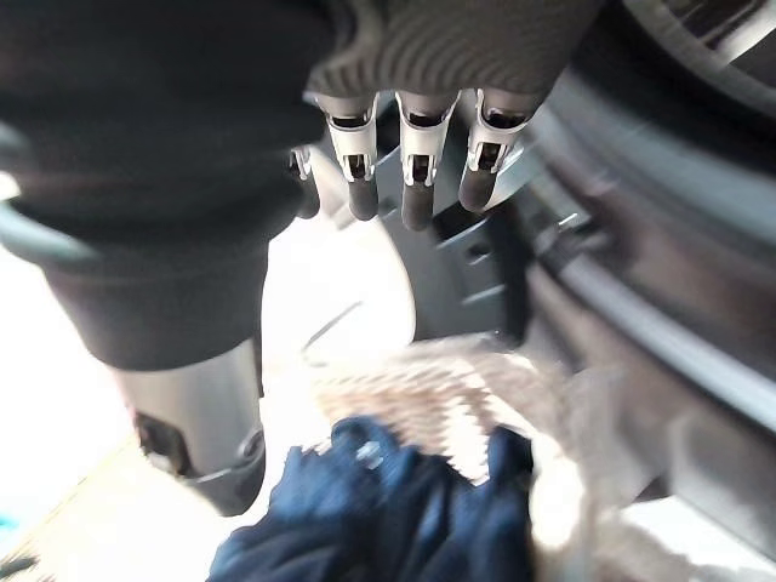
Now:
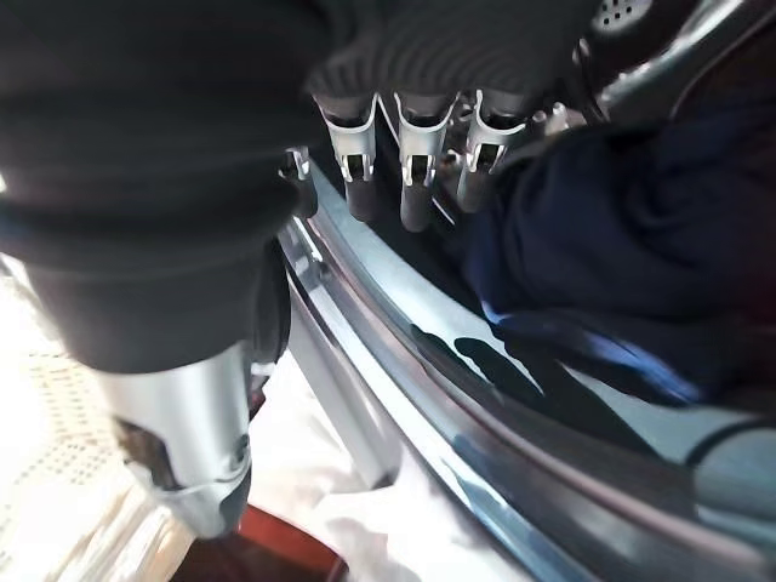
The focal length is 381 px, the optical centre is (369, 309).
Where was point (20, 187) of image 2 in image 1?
on the gripper
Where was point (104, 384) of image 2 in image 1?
on the gripper
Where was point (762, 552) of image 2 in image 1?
out of view
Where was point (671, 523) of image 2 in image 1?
out of view
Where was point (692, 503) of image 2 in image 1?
out of view
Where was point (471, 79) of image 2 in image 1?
on the gripper
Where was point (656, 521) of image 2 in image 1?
out of view
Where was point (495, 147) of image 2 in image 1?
on the gripper
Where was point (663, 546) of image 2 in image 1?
out of view
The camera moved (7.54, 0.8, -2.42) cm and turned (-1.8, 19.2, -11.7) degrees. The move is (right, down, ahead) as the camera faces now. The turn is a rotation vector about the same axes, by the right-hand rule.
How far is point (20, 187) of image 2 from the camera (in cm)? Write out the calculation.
Match in image 1: it moves with the camera, so can't triangulate
Depth ≈ 4.8 cm
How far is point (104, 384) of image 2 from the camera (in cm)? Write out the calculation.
Match in image 1: it moves with the camera, so can't triangulate
Depth ≈ 7.2 cm
